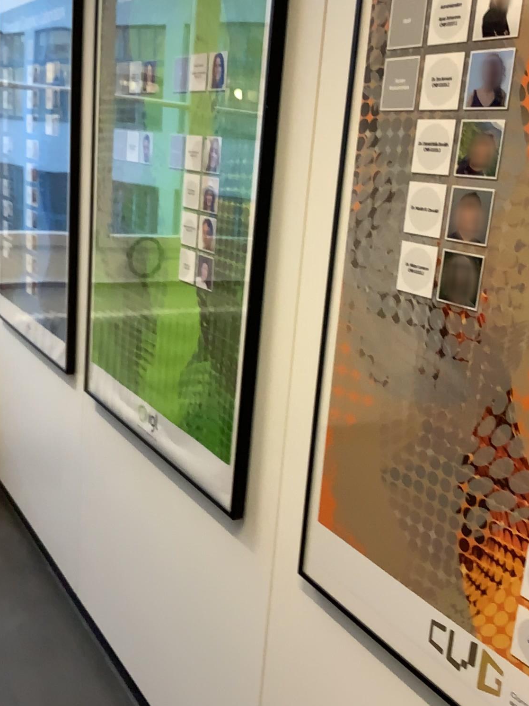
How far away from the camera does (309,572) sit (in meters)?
1.44

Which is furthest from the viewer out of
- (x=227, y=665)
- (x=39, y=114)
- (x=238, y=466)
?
(x=39, y=114)

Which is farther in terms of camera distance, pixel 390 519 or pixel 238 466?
pixel 238 466

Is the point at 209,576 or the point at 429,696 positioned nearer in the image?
the point at 429,696

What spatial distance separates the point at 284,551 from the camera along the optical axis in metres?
1.54

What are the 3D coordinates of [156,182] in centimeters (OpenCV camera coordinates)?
(-26, -42, 185)

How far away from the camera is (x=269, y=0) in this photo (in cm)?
139

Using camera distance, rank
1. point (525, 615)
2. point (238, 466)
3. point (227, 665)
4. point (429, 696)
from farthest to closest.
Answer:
point (227, 665), point (238, 466), point (429, 696), point (525, 615)

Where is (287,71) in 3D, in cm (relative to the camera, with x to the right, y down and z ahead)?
(4, -52, 139)

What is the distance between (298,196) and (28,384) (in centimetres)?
198

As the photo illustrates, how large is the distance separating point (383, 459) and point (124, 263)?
3.74 feet

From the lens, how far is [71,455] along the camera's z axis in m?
2.66

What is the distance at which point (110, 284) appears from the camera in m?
2.19

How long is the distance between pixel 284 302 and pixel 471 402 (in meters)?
0.50

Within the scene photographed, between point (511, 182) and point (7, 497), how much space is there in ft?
9.92

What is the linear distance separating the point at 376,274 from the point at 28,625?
6.46 feet

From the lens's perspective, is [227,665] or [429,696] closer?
[429,696]

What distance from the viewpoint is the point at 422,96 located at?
1.09 m

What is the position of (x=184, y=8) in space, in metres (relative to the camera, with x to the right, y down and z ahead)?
(-0.18, -0.78, 1.69)

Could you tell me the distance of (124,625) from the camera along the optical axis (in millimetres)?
2326

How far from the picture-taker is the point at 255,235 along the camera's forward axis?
150 cm

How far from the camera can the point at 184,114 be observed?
1728 mm

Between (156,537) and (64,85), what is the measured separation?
4.67ft
